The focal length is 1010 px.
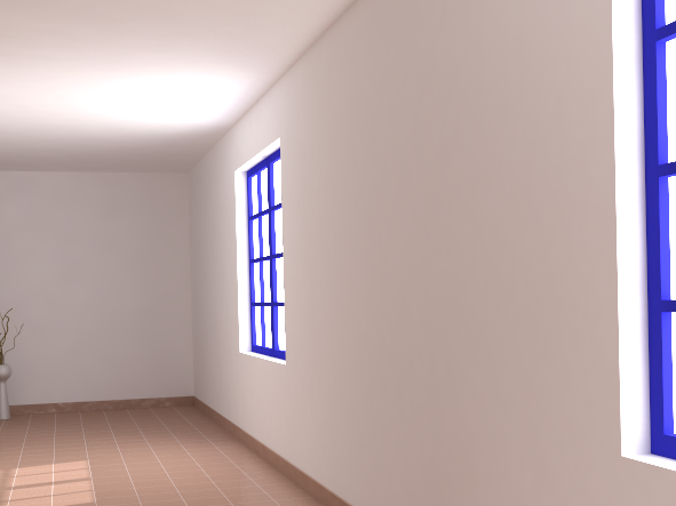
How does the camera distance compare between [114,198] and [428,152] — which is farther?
[114,198]

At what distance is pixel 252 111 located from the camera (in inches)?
288

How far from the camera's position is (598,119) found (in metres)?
2.64

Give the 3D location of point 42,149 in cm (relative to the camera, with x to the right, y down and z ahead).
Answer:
(-260, -91, 907)

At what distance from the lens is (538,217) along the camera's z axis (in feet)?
9.76

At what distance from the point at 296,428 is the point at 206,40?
91.5 inches

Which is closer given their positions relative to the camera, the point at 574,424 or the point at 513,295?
the point at 574,424

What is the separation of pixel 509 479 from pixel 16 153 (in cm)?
722

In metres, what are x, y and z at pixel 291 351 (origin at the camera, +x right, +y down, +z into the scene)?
(-0.29, 0.61, 6.22)

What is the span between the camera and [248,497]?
5.71 metres

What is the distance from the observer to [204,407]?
395 inches

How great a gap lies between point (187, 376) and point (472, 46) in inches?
314

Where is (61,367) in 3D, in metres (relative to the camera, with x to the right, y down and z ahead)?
(-2.87, 1.19, 10.54)

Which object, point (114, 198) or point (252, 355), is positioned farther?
point (114, 198)

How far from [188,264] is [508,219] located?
317 inches

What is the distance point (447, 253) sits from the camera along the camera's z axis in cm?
367

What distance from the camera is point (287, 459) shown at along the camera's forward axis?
20.9 feet

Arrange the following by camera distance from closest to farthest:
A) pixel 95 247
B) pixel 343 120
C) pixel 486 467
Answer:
pixel 486 467 < pixel 343 120 < pixel 95 247

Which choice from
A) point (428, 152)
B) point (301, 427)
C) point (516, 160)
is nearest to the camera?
point (516, 160)

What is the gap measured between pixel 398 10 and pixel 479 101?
3.13 feet

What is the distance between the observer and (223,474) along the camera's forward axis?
21.3 ft

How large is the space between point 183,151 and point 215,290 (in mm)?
1320

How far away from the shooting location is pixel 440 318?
375 cm
